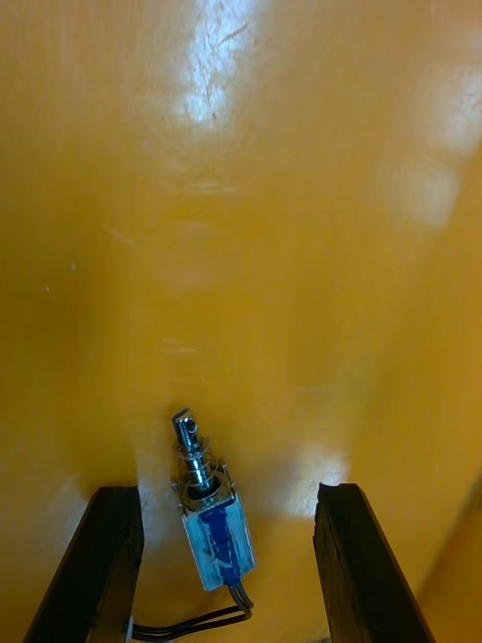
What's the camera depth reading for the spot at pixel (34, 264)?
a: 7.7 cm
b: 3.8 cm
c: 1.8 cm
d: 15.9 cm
a

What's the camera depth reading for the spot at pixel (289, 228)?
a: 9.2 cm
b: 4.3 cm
a

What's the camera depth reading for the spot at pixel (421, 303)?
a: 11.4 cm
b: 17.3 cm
a

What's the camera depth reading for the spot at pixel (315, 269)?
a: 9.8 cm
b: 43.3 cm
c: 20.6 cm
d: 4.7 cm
a

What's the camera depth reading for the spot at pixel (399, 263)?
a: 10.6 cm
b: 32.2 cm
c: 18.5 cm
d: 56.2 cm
a

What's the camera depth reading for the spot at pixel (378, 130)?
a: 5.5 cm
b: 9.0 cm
b

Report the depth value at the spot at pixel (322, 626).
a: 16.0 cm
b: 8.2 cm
a

